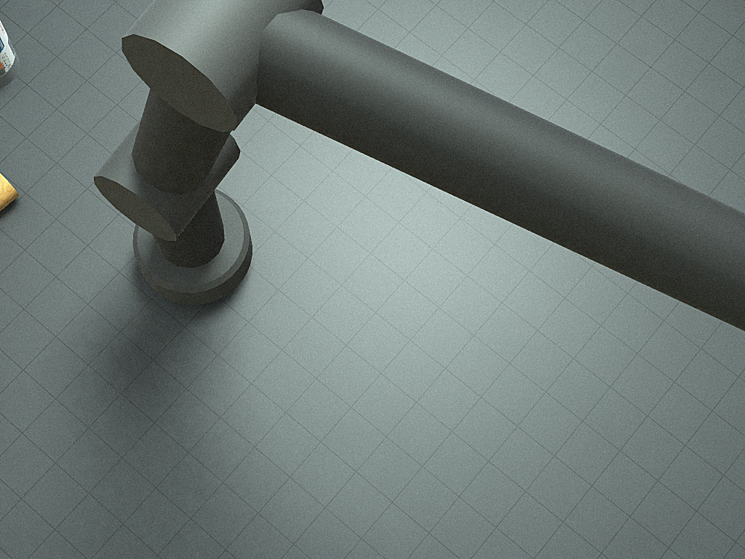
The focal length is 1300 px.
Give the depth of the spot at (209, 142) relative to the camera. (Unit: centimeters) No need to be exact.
About 73 centimetres from the camera.
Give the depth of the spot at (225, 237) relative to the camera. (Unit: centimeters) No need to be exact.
About 98 centimetres from the camera.
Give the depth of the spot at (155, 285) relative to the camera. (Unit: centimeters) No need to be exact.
About 98 centimetres from the camera.
